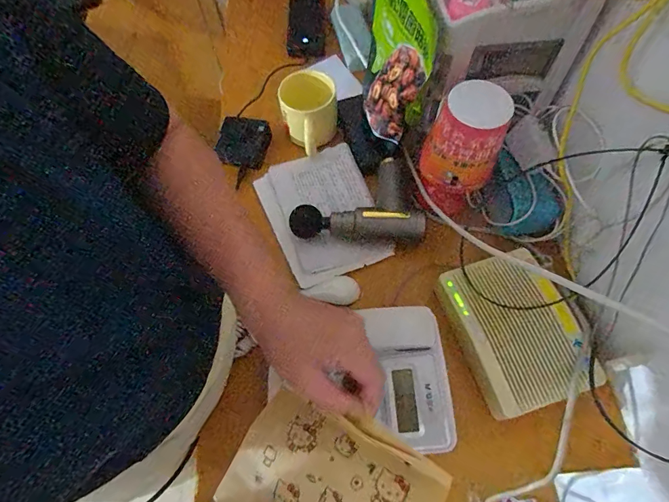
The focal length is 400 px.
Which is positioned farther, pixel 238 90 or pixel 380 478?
pixel 238 90

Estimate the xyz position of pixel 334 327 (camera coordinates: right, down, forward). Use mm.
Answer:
(0, 60, 310)

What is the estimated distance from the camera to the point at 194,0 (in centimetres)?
98.5

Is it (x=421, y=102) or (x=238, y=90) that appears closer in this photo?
(x=421, y=102)

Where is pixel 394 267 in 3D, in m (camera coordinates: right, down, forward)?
(0.085, 0.024, 0.566)

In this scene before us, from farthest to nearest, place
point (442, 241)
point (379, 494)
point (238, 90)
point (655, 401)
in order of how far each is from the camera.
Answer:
point (238, 90) > point (442, 241) > point (655, 401) > point (379, 494)

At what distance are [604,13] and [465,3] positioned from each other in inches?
5.55

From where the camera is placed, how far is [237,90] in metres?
1.113

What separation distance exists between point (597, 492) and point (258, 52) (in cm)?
112.4

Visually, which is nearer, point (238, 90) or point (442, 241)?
point (442, 241)

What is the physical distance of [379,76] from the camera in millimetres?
570

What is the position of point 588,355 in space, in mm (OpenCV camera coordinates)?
(294, 121, 459)

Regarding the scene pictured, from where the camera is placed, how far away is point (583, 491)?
0.557m

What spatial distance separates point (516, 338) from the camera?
462 mm

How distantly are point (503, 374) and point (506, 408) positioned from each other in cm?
3.5

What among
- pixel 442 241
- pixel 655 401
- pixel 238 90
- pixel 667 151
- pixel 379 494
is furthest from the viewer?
pixel 238 90

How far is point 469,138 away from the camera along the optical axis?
1.449 feet

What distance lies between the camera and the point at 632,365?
16.94 inches

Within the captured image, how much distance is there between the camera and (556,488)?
611 millimetres

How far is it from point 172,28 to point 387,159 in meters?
0.801

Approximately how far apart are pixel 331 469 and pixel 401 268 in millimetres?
309

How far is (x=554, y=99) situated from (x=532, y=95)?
0.037 meters

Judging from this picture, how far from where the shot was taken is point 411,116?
0.532 meters
